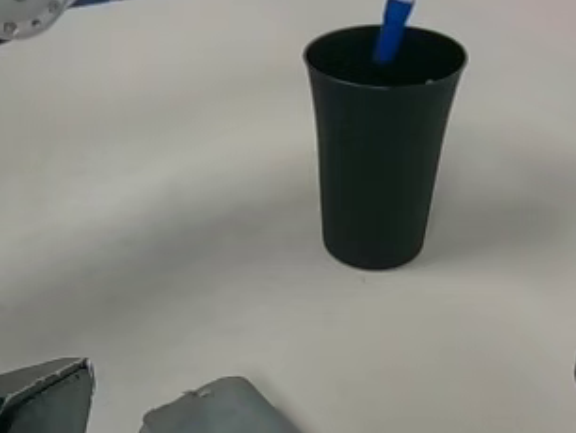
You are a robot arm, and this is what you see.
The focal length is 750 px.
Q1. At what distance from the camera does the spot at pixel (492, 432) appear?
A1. Roughly 12.0 in.

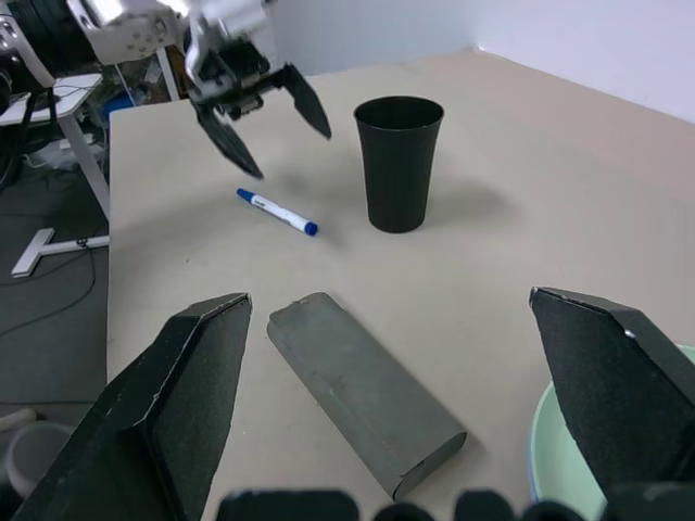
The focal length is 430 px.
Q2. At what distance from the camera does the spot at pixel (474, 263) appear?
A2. Roughly 14.3 in.

